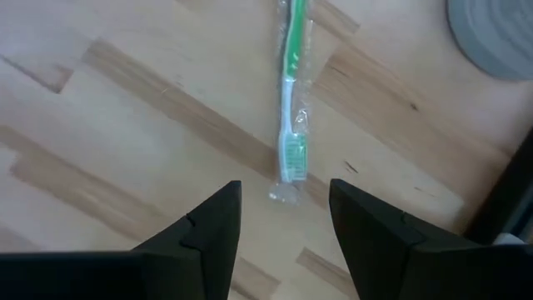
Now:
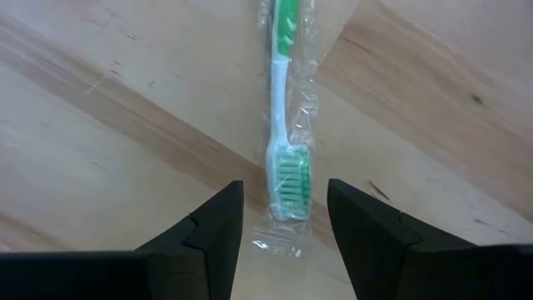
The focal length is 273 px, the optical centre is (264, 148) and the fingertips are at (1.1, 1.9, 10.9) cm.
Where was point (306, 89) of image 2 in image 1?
[304, 98]
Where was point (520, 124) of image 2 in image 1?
[442, 124]
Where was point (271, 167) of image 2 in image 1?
[281, 146]
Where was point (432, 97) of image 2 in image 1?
[385, 105]
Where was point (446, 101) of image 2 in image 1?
[395, 108]
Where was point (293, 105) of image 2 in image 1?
[296, 107]
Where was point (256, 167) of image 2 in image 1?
[269, 147]
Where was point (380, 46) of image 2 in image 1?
[352, 71]
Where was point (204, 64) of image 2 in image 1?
[237, 79]
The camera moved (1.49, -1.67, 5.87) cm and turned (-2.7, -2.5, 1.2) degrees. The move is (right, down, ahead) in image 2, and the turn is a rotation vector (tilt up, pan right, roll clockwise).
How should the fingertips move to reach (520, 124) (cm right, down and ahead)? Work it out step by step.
Match in image 1: (442, 124)
Lens distortion: small
With the camera's turn undone = (442, 124) rotated by (2.7, 2.5, -1.2) degrees = (460, 106)
Parallax in x = 460 - 520 = -60 px
Pixels from centre = 460 - 264 = 196 px
Depth = (focal length * move right - pixels from centre * move ahead) / parallax = (273 * 1.49 - 196 * 5.87) / (-60) = (406.77 - 1150.52) / (-60) = -743.75 / (-60) = 12.4 cm
Right of the camera ≈ 11.8 cm
Down from the camera ≈ -1.1 cm
Offset = (right, down, depth) - fingertips = (11.8, -1.1, 12.4) - (1.1, 1.9, 10.9) = (10.7, -3.0, 1.5) cm
Is that point where the fingertips would close? no
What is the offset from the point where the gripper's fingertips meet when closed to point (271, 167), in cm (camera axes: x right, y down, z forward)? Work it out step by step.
Match in image 1: (281, 146)
Lens distortion: small
With the camera's turn undone = (281, 146) rotated by (2.7, 2.5, -1.2) degrees = (293, 133)
Parallax in y = 133 - 167 = -34 px
Pixels from centre = 133 - 148 = -15 px
Depth = (focal length * move down - pixels from centre * move ahead) / parallax = (273 * (-1.67) - (-15) * 5.87) / (-34) = (-455.91 - (-88.05)) / (-34) = -367.86 / (-34) = 10.8 cm
Right of the camera = (x - centre x) * depth / focal length = (271 - 264) * 10.8 / 273 = 0.3 cm
Down from the camera = (y - centre y) * depth / focal length = (167 - 148) * 10.8 / 273 = 0.8 cm
Offset = (right, down, depth) - fingertips = (0.3, 0.8, 10.8) - (1.1, 1.9, 10.9) = (-0.8, -1.1, -0.1) cm
Is that point where the fingertips would close? maybe
